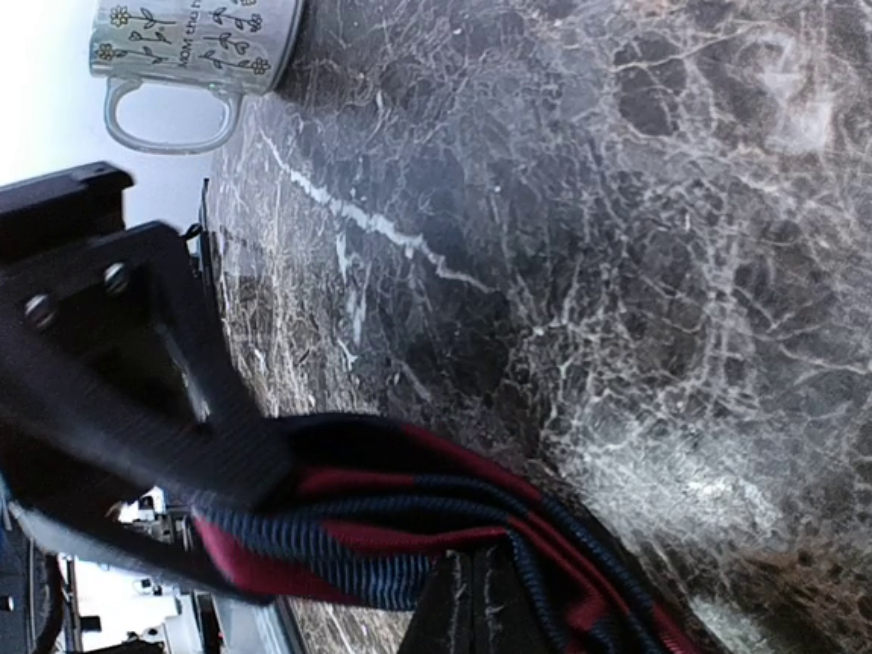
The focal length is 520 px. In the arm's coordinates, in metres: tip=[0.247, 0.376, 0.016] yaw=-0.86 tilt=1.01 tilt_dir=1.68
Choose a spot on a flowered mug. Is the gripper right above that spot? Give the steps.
Flowered mug: at (203, 18)
Spot straight below the gripper: (473, 568)
Error right in the picture ≈ -0.183 m
Error up in the picture ≈ 0.213 m
Picture right, in the arm's axes = (cos(yaw), sin(yaw)) = (cos(-0.86), sin(-0.86)) = (0.652, -0.758)
Picture up, in the arm's axes = (-sin(yaw), cos(yaw)) = (0.758, 0.652)
Move = error right · picture right + error up · picture up = -0.183 · (0.652, -0.758) + 0.213 · (0.758, 0.652) = (0.042, 0.278) m
New position = tip + move = (0.247, 0.376) + (0.042, 0.278) = (0.289, 0.654) m
Length of the move = √(0.042² + 0.278²) = 0.281 m
Lined up (within 0.02 m)? 0.281 ≥ 0.02, so no
